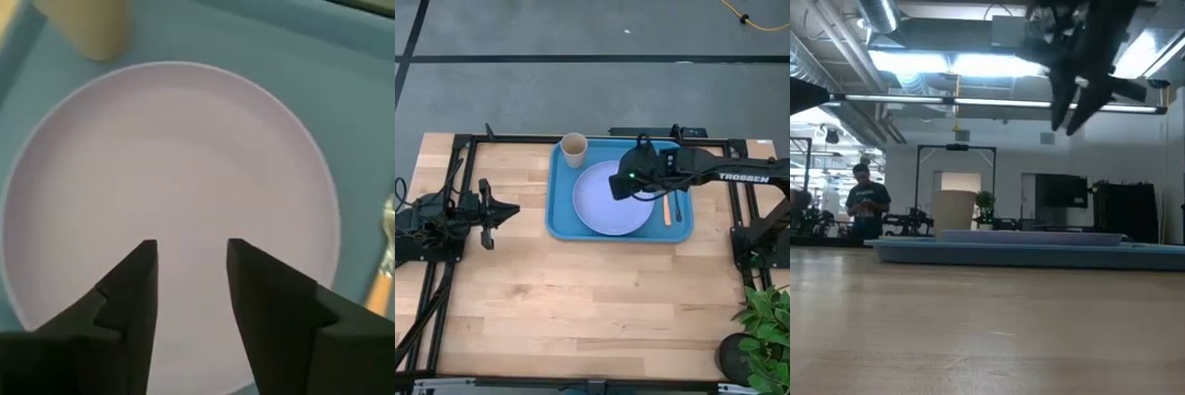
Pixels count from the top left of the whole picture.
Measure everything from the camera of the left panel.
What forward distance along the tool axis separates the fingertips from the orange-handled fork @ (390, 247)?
5.5 inches.

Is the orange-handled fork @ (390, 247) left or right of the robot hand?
Right.

